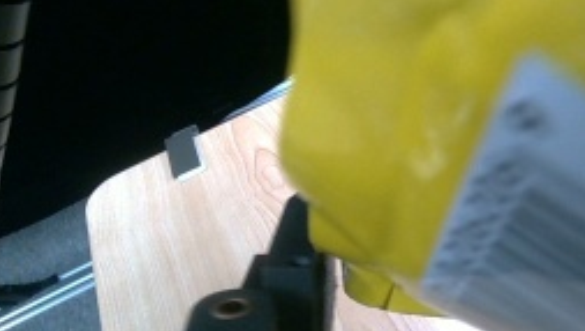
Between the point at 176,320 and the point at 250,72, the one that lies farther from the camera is the point at 250,72.
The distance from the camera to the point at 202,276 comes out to 29 cm.
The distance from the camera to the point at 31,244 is 139 cm.
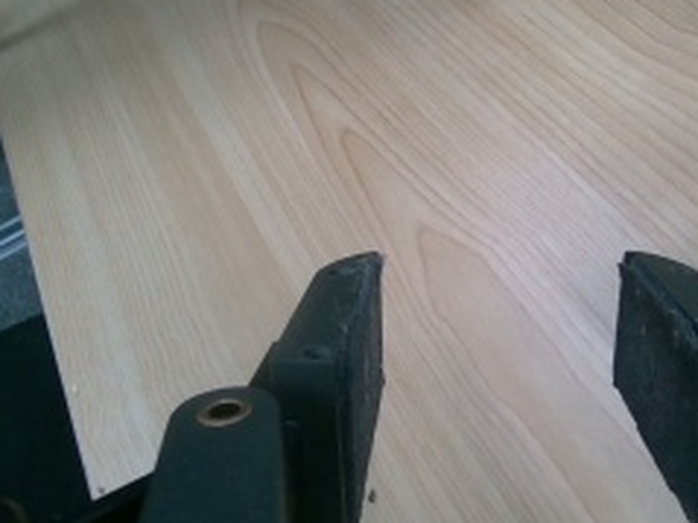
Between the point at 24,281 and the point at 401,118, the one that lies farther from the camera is the point at 24,281.
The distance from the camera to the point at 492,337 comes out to 18 cm.
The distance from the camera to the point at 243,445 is 7 cm.
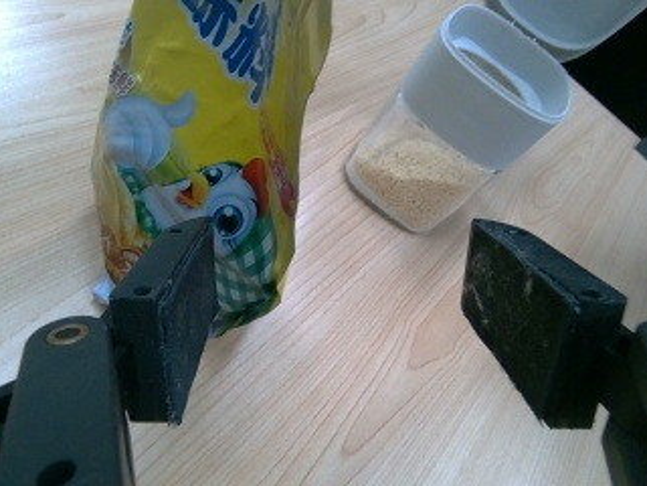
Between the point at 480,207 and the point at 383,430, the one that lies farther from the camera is the point at 480,207.
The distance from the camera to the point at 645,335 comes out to 7 cm.
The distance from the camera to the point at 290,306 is 22 cm.
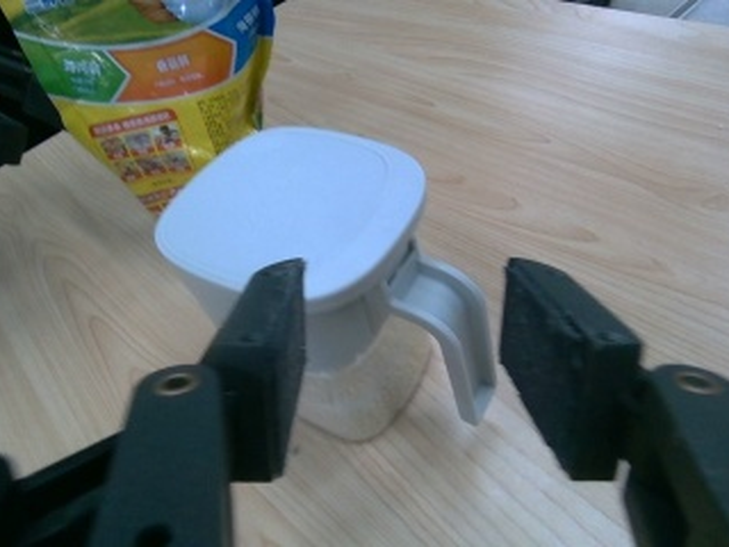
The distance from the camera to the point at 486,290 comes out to 26 cm.
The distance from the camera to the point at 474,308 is 16 cm.
